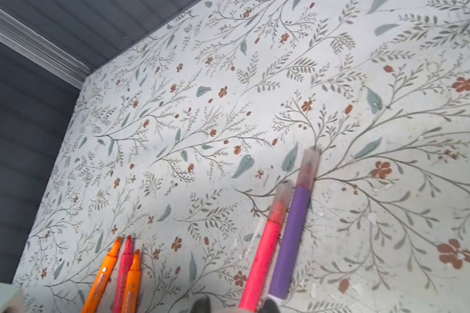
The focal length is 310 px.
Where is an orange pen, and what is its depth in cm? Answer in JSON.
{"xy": [97, 290], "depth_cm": 41.5}
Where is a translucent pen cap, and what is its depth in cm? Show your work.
Position in the image: (284, 189)
Edges: (275, 222), (287, 180)
Span in the image = sqrt((287 - 275)^2 + (222 - 180)^2) = 44 px
True span: about 4.0 cm
Depth = focal length * true span / span in the image = 310 * 4.0 / 44 = 28.2 cm
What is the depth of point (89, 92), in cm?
77.1
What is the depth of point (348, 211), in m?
0.27
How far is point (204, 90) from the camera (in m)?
0.47
